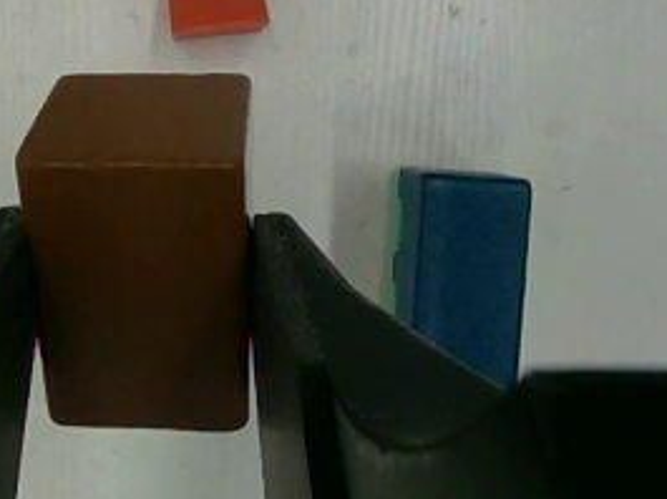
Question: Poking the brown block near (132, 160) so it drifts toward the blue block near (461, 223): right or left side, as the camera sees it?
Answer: left

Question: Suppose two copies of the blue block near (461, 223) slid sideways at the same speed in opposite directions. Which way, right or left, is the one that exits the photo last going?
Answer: left

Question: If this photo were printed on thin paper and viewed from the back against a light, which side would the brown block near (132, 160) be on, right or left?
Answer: right

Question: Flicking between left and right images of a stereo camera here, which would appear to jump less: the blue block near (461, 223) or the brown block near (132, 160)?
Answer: the blue block

